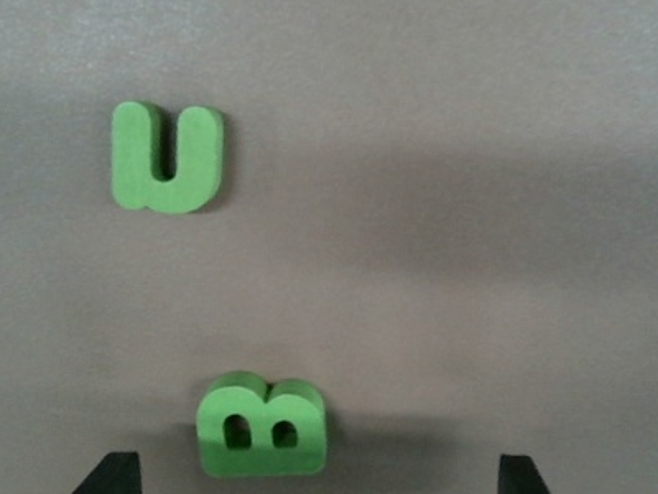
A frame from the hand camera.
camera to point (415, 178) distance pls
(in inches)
5.9

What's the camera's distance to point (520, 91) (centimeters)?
14.3

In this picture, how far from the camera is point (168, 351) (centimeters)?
16.3

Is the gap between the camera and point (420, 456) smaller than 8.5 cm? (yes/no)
No.

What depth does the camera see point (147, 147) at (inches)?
5.6

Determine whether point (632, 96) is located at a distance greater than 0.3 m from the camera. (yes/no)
No.

